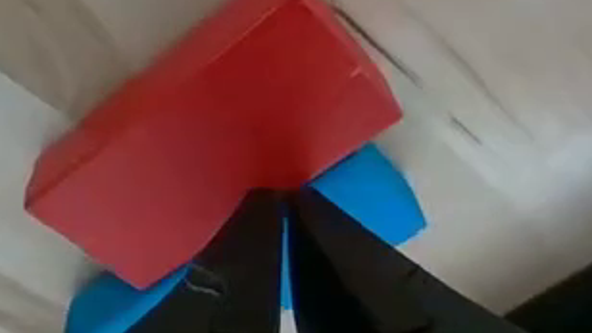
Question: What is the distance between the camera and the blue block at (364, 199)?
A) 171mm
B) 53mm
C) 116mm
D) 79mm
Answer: C

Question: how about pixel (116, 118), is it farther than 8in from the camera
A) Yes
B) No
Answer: B

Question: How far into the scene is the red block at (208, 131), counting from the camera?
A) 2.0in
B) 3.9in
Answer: B

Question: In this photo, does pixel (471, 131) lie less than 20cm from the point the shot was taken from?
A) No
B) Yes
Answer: B

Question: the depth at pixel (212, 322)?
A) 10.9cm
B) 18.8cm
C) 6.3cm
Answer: C

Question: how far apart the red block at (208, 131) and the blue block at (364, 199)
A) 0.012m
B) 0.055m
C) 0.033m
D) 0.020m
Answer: C

